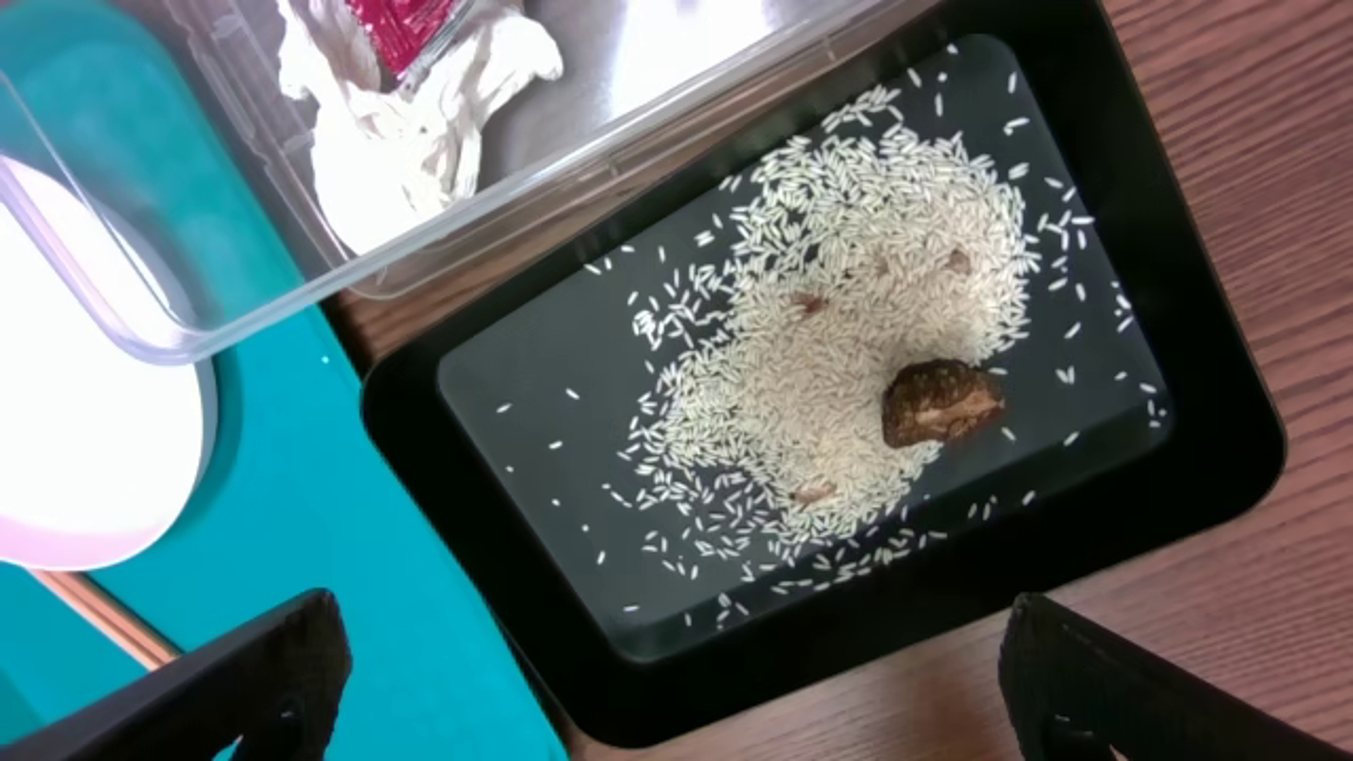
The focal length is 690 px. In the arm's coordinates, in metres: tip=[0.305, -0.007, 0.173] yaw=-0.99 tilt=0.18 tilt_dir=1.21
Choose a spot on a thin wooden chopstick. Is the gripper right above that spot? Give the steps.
Thin wooden chopstick: at (72, 588)
Going straight down, the gripper lands at: (722, 339)
Gap right in the image ≈ -0.319 m
Gap up in the image ≈ -0.135 m
Image right, in the arm's axes = (cos(yaw), sin(yaw)) = (cos(-0.99), sin(-0.99)) = (0.549, -0.836)
Image up, in the arm's axes = (-sin(yaw), cos(yaw)) = (0.836, 0.549)
Move = gap right * image right + gap up * image up = -0.319 * (0.549, -0.836) + (-0.135) * (0.836, 0.549) = (-0.288, 0.193) m
Target = tip + move = (0.305, -0.007) + (-0.288, 0.193) = (0.017, 0.186) m
Length of the move = sqrt((-0.288)^2 + 0.193^2) = 0.347 m
Lined up (within 0.02 m)? 0.347 >= 0.02, so no
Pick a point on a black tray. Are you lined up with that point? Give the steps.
Black tray: at (650, 675)
Going straight down, the gripper lands at: (722, 339)
Gap right in the image ≈ -0.029 m
Gap up in the image ≈ -0.156 m
Image right, in the arm's axes = (cos(yaw), sin(yaw)) = (cos(-0.99), sin(-0.99)) = (0.549, -0.836)
Image up, in the arm's axes = (-sin(yaw), cos(yaw)) = (0.836, 0.549)
Move = gap right * image right + gap up * image up = -0.029 * (0.549, -0.836) + (-0.156) * (0.836, 0.549) = (-0.146, -0.061) m
Target = tip + move = (0.305, -0.007) + (-0.146, -0.061) = (0.159, -0.068) m
Length of the move = sqrt((-0.146)^2 + (-0.061)^2) = 0.158 m
Lined up (within 0.02 m)? 0.158 >= 0.02, so no
